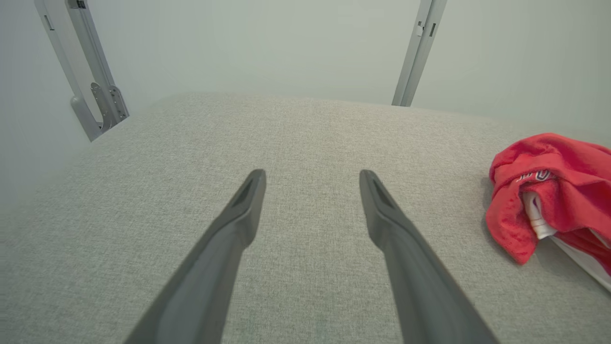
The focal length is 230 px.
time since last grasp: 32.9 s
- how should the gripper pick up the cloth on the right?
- pinch a raised fold and lift gently
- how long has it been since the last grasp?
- it's been 32.9 s since the last grasp.
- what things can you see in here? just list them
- crumpled fabric, metal posts, gripper fingers, textured surface, pale walls
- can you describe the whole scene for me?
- two dark gripper fingers reach out over a wide, grey textured surface that's mostly empty. a crumpled red piece of fabric with some white on it lies at the right edge. pale walls and metal posts are in the background.
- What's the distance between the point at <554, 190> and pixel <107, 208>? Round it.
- 0.41 metres
